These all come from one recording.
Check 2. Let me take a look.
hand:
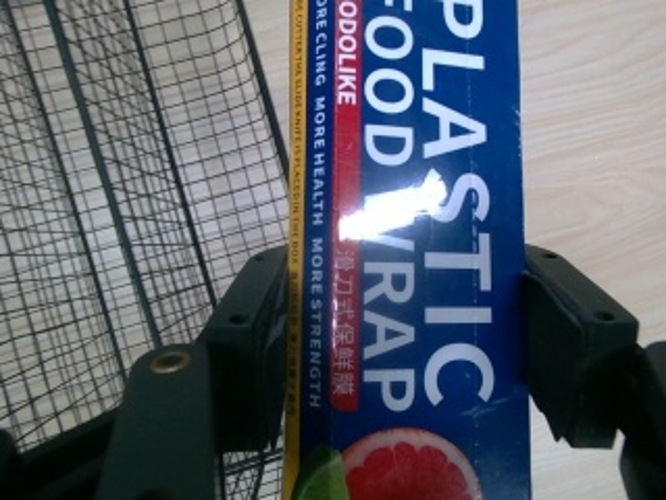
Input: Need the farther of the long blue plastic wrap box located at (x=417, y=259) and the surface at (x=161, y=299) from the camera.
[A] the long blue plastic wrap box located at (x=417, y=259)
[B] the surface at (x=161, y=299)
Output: B
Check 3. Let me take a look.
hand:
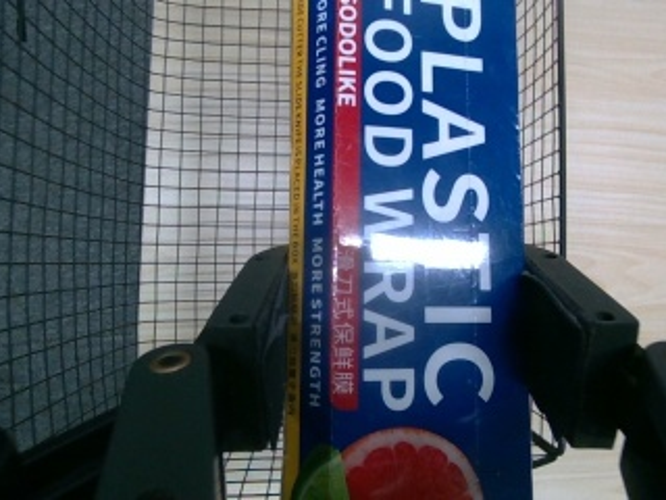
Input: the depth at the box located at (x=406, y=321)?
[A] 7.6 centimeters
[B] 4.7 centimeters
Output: A
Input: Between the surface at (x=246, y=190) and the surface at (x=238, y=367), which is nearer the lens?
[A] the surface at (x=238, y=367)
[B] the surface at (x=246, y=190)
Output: A
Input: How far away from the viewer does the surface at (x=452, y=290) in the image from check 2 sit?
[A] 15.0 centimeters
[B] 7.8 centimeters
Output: B
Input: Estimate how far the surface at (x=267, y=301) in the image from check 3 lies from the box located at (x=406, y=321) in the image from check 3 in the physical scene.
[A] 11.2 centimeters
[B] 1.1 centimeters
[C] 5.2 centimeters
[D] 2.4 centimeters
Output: D
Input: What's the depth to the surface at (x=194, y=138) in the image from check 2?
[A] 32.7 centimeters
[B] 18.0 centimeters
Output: A
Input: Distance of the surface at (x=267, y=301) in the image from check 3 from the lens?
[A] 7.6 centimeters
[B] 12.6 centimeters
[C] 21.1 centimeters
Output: A
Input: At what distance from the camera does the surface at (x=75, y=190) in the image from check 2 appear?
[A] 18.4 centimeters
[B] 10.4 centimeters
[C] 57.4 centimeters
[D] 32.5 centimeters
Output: D
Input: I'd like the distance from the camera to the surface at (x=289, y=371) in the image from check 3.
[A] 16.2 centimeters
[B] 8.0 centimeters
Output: B
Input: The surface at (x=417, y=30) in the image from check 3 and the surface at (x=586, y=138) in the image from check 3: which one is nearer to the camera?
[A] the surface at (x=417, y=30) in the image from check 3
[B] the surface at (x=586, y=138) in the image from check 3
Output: A
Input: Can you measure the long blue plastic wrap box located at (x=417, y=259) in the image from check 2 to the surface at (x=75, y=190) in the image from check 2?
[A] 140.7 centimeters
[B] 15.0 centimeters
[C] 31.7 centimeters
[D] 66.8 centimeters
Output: C
